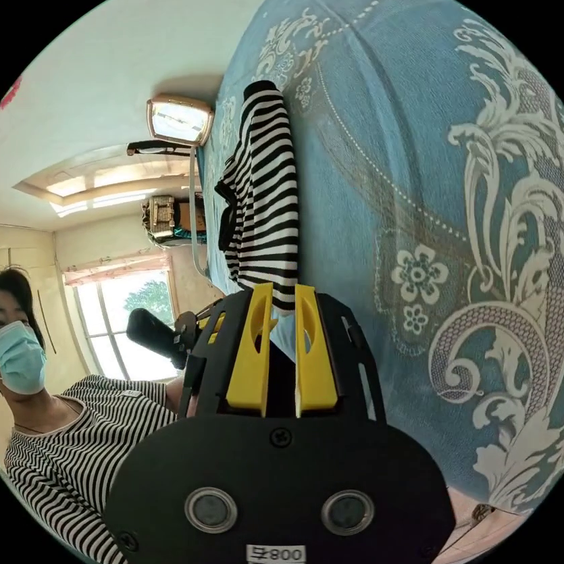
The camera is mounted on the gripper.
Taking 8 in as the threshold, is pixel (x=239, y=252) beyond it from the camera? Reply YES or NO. YES
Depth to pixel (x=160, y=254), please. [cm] 282.1 cm
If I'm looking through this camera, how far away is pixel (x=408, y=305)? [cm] 11.7 cm
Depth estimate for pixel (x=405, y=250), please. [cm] 11.6 cm
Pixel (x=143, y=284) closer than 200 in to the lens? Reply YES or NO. YES
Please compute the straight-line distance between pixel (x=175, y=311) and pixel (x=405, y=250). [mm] 3737 mm
